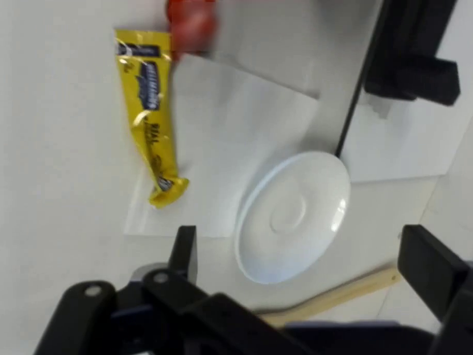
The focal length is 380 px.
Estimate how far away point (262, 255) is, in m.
0.333
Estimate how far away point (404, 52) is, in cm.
28.6
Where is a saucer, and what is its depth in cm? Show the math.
Pixel: (293, 217)
Edge pixels: (243, 273), (340, 161)
Span in pixels = sqrt((340 - 243)^2 + (273 - 161)^2) = 148 px
Real span ≈ 12.2 cm
Depth = focal length * real span / span in pixels = 380 * 12.2 / 148 = 31.3 cm
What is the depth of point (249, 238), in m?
0.312
